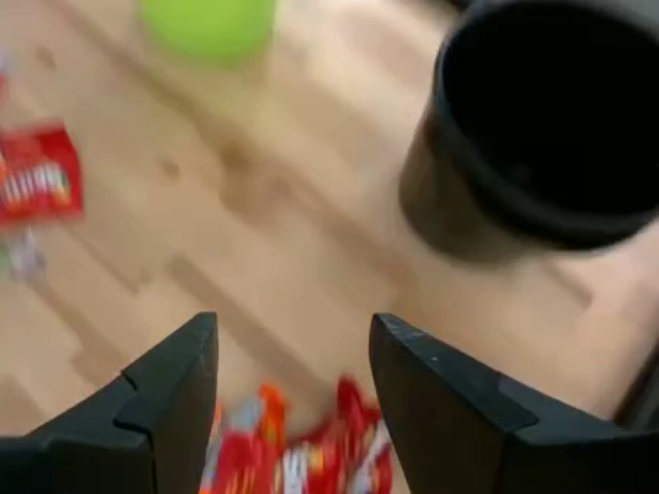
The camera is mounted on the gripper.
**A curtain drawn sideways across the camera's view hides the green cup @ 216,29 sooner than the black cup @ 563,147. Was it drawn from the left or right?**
left

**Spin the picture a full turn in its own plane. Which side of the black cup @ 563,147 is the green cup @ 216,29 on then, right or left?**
left

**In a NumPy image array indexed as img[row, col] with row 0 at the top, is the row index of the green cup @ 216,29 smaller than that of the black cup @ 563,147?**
yes

